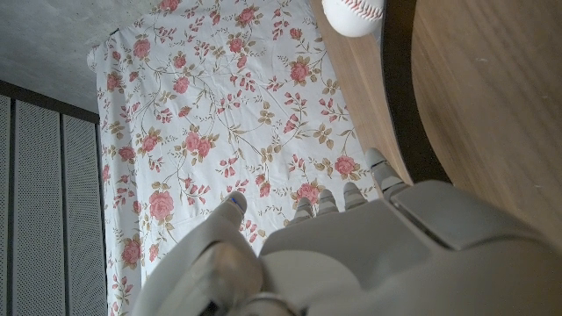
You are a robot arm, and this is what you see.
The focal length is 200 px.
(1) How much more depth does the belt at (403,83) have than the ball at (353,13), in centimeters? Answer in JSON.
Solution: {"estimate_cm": 3.4}
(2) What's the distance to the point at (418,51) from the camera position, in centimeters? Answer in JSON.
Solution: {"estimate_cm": 19.1}
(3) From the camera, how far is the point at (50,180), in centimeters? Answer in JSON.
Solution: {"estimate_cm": 111.7}
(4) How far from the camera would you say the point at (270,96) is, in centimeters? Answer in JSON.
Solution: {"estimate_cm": 59.4}
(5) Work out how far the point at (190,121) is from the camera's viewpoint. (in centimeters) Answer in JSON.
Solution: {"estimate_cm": 64.8}
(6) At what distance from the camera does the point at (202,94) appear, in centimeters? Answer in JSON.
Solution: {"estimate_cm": 65.9}
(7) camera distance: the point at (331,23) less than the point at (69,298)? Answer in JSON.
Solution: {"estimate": true}
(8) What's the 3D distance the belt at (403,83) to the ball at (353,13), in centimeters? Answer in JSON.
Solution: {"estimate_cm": 8.9}
